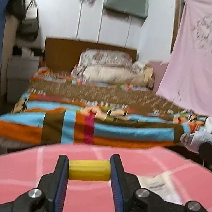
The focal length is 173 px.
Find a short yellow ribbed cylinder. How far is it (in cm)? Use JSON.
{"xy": [89, 170], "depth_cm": 10.9}
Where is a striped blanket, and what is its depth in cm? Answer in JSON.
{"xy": [90, 124], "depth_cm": 67.0}
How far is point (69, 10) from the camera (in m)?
2.233
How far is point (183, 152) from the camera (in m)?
0.777
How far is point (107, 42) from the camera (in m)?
2.504
